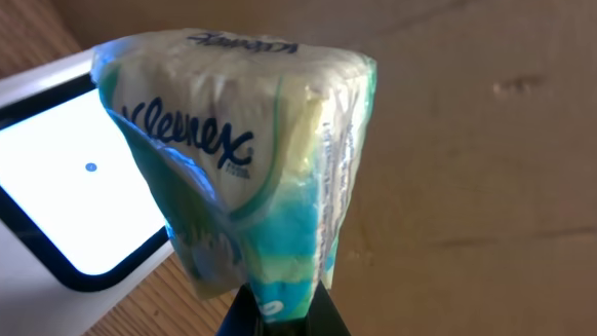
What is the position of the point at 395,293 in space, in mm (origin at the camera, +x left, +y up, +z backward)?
(-74, -95, -252)

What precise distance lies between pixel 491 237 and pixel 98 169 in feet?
0.698

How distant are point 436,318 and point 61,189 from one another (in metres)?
0.258

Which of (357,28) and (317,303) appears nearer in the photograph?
(317,303)

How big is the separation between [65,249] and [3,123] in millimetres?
46

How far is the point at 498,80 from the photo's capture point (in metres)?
0.157

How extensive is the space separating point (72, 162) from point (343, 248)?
0.180 meters

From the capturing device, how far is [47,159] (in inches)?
4.40

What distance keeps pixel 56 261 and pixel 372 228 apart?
0.176 metres

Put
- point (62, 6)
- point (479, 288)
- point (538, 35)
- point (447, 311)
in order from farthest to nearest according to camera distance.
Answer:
point (447, 311)
point (479, 288)
point (62, 6)
point (538, 35)

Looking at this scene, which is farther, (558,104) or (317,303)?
(558,104)

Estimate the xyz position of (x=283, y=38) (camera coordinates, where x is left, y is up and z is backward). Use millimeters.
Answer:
(8, 68, -176)

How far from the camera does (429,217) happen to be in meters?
0.208

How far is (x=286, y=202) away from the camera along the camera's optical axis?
2.37 inches

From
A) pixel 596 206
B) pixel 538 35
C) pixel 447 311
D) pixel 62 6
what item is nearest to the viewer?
pixel 538 35

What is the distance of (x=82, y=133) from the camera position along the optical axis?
0.120 meters

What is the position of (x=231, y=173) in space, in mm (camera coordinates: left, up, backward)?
(12, -1, -61)

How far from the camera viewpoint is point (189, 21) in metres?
0.186

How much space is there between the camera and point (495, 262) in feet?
0.693

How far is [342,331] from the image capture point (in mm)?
63

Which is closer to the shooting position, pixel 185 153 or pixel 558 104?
pixel 185 153

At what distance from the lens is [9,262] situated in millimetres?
105

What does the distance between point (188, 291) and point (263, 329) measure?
0.191 metres
